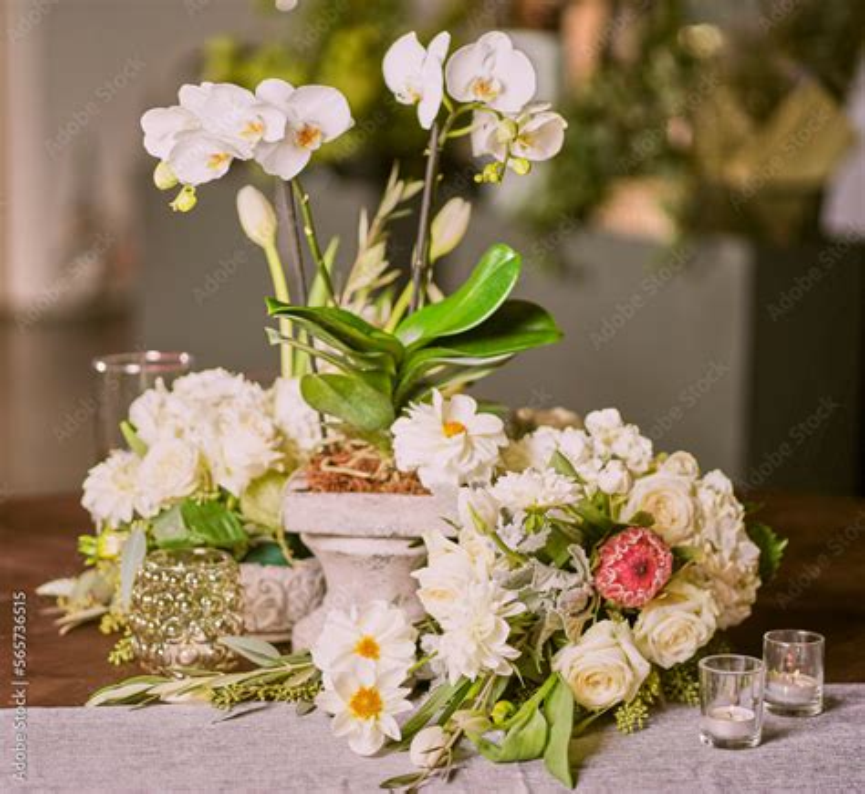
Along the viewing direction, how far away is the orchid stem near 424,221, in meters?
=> 2.30 m.
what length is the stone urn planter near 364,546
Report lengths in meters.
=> 0.18 m.
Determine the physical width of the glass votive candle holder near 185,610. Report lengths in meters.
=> 0.11 m.
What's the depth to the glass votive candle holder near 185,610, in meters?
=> 2.23 m.
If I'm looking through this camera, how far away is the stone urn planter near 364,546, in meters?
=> 2.21 m.
